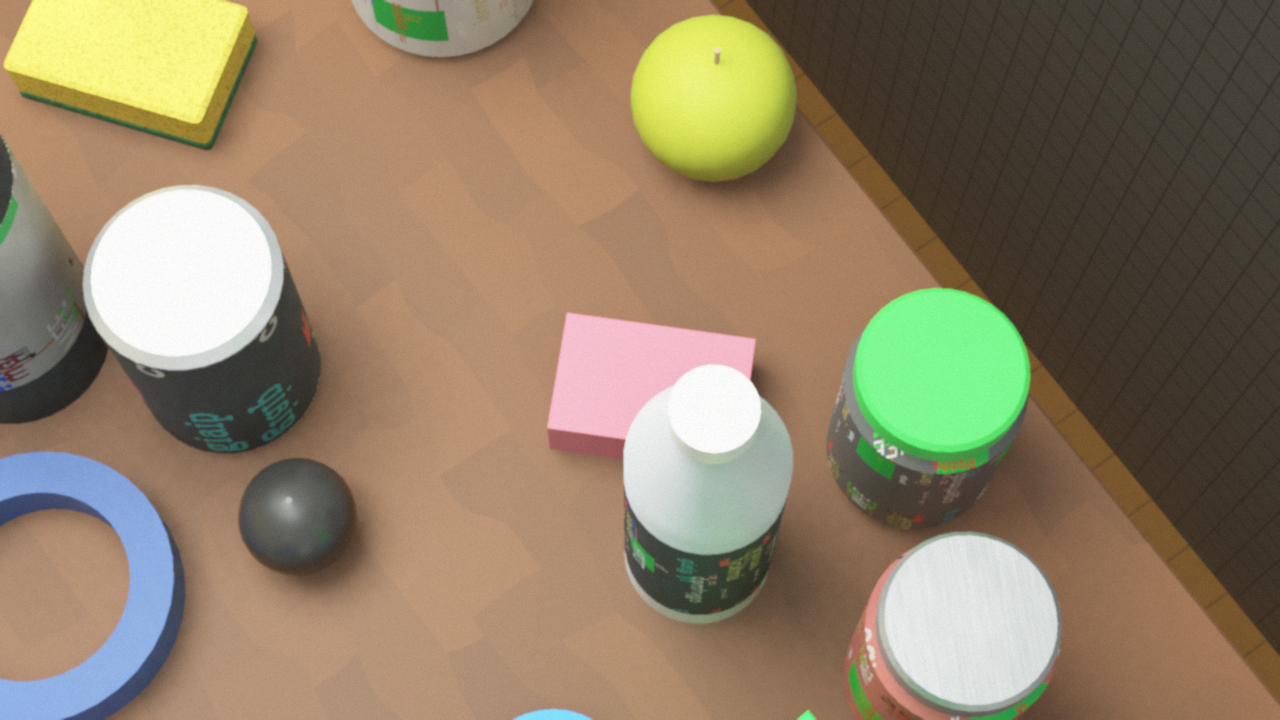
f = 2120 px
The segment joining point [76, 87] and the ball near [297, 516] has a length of 22.2 centimeters.
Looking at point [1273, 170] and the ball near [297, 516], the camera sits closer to the ball near [297, 516].
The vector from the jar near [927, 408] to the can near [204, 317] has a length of 26.6 centimeters.
